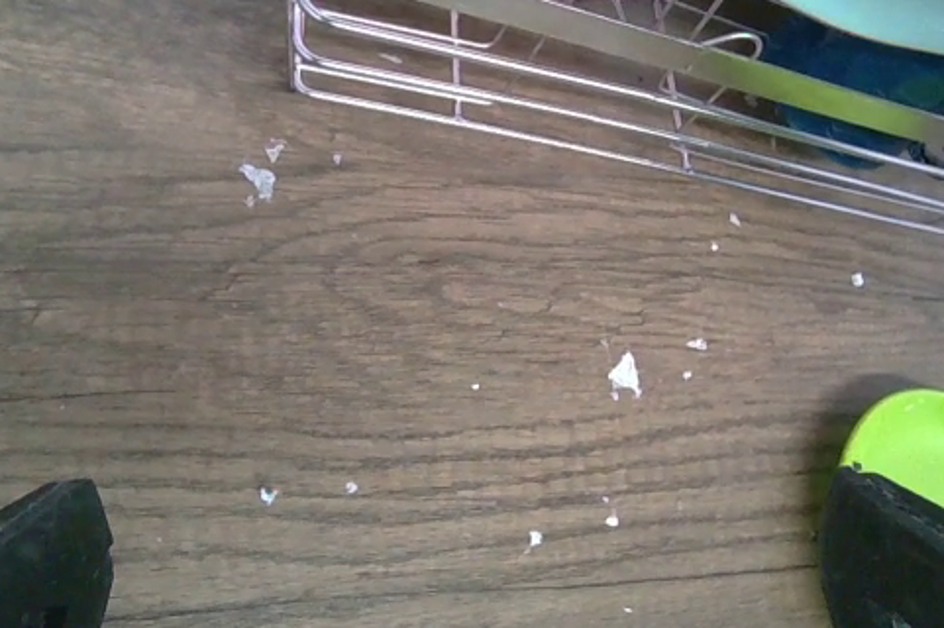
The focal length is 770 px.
Q: Once the photo is flipped top to bottom, which side of the frame holds the lime plate at pixel (929, 440), right or left?
a) left b) right
A: b) right
Q: To drag the lime plate at pixel (929, 440) away from the centre of the photo, which way should it be pulled, left or right?
a) right b) left
A: a) right
